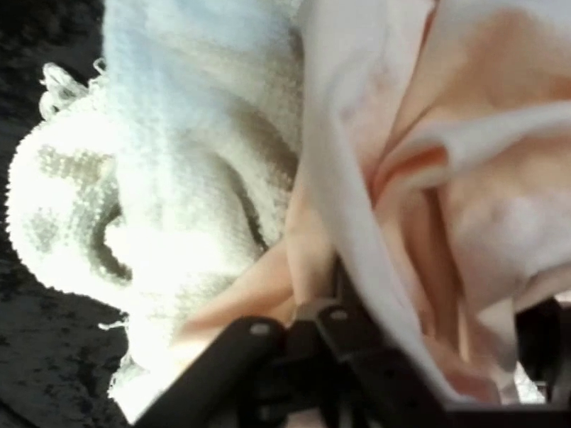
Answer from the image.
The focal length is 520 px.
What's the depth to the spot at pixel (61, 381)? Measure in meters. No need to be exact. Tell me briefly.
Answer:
From where the picture was taken, the spot at pixel (61, 381) is about 0.39 m away.
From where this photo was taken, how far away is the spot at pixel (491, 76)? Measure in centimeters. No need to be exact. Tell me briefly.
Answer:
The spot at pixel (491, 76) has a depth from the camera of 14 cm.
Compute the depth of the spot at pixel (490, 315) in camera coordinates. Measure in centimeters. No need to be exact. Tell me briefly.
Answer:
From where the picture was taken, the spot at pixel (490, 315) is about 13 cm away.
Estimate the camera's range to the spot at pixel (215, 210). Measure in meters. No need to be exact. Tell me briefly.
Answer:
From where the picture was taken, the spot at pixel (215, 210) is about 0.16 m away.
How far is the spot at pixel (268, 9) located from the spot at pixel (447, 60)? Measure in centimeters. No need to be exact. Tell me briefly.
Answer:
Going straight from the spot at pixel (268, 9) to the spot at pixel (447, 60) covers 6 cm.
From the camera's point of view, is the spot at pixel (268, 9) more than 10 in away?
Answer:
no
